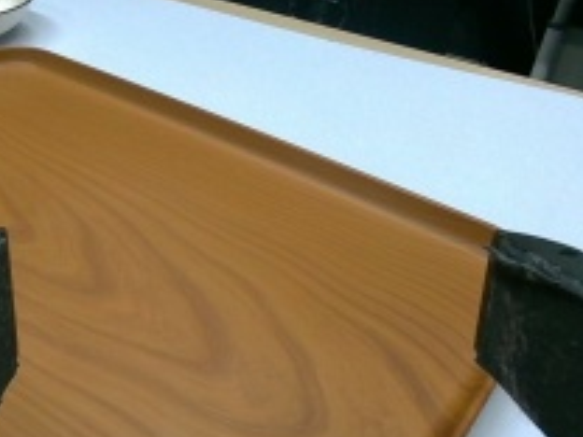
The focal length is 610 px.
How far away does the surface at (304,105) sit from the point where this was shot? 0.401 metres.
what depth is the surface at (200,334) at 0.212 metres.
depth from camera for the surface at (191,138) 0.336 metres.
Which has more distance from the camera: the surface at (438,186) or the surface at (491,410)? The surface at (438,186).
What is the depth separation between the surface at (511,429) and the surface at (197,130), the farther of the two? 0.143 metres.
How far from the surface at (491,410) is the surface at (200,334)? 0.098 metres.
